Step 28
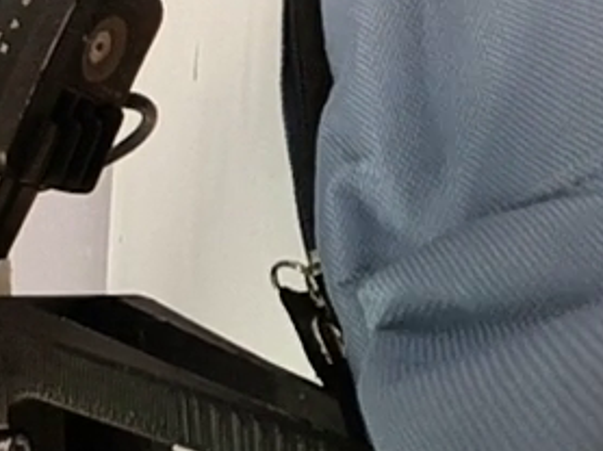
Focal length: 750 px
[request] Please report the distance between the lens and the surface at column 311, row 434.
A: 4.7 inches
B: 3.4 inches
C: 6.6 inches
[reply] A: 4.7 inches
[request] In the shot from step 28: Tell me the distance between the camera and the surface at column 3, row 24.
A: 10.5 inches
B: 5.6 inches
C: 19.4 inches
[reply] B: 5.6 inches
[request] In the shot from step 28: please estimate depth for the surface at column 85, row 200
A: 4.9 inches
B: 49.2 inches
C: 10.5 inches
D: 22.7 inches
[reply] D: 22.7 inches
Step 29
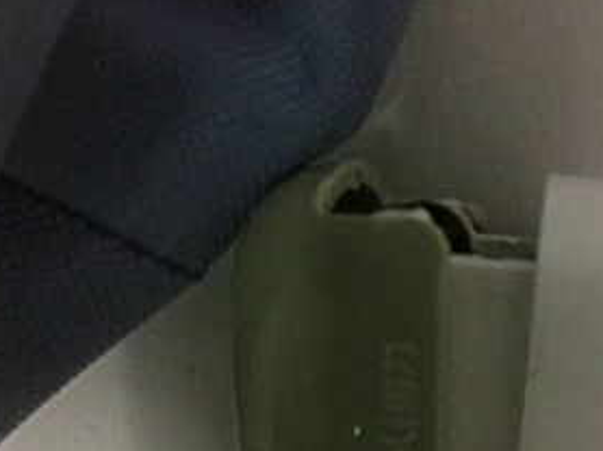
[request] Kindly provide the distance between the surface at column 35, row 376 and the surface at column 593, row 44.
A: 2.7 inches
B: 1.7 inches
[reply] A: 2.7 inches
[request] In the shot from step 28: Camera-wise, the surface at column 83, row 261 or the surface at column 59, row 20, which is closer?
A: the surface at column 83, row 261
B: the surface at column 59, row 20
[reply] B: the surface at column 59, row 20
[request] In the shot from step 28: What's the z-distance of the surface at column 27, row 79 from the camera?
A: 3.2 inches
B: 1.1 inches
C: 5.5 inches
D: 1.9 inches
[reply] C: 5.5 inches
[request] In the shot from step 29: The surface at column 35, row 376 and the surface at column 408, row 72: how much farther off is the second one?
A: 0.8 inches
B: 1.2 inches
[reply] A: 0.8 inches
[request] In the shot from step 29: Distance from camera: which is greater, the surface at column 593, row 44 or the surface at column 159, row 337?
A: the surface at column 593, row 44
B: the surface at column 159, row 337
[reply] B: the surface at column 159, row 337
